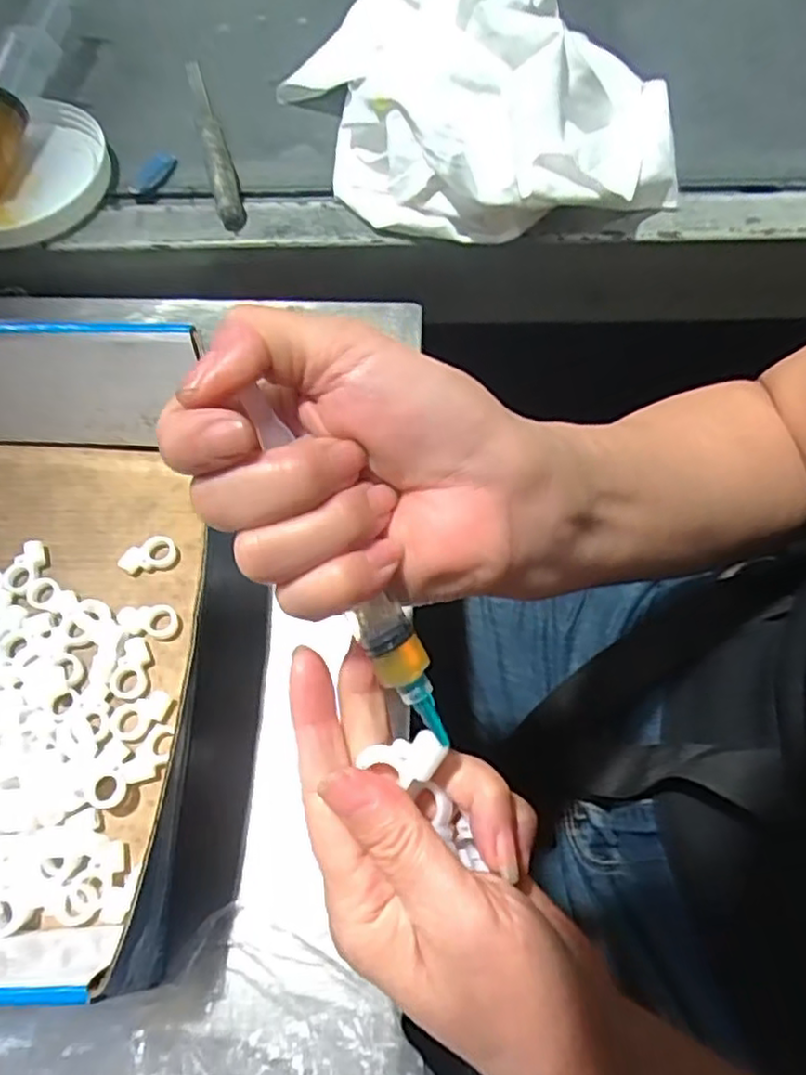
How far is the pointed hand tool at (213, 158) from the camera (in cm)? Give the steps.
Edge pixels: (194, 61), (237, 233)
Real size across the view ≈ 12.3 cm
Size in the image = √((237 − 194)² + (233 − 61)²) = 177 px
Focal length ≈ 690 px
Distance = focal length × real size ÷ size in the image = 690 × 12.3 ÷ 177 = 47.9 cm
